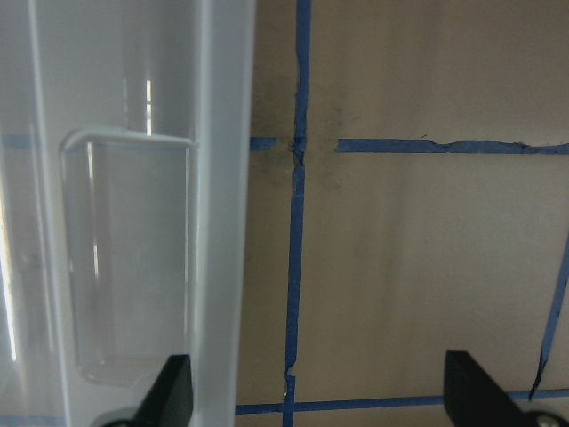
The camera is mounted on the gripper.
The camera is separated from point (293, 223) by 32.5 cm.
Of point (520, 358) and point (141, 250), the one with the larger depth is point (520, 358).
Straight-line distance, point (323, 281) to point (141, 250): 14.6 cm.
The distance from the camera to point (332, 360) comes out to 36.5 cm.
Between point (73, 71) and point (323, 281), the one that lies farther from the camera is point (323, 281).
